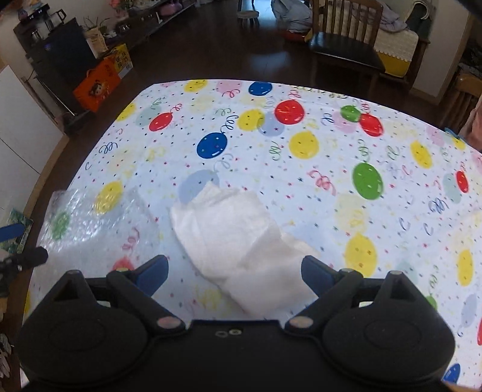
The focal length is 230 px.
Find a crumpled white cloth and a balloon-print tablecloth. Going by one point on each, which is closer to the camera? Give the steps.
Crumpled white cloth: pixel (237, 235), depth ≈ 21.9 cm
Balloon-print tablecloth: pixel (301, 144), depth ≈ 26.8 cm
Compare the depths: 21.9 < 26.8
Closer to the camera: crumpled white cloth
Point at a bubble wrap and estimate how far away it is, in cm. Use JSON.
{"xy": [90, 217], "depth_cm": 25.6}
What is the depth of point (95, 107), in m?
1.57
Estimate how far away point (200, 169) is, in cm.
26.8
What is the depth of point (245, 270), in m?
0.20
